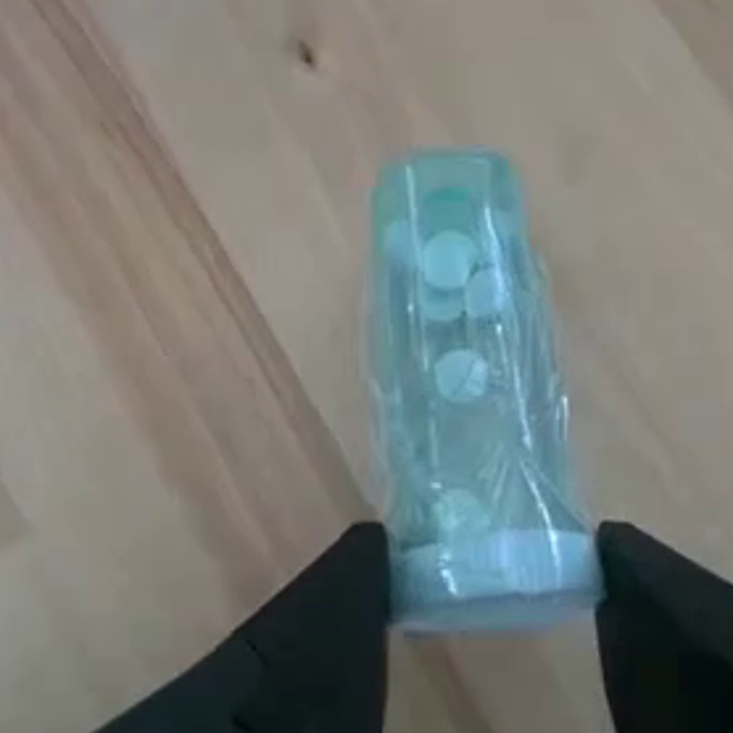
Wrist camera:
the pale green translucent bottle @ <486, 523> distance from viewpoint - 103 millimetres
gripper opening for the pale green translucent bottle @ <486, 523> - 26 millimetres
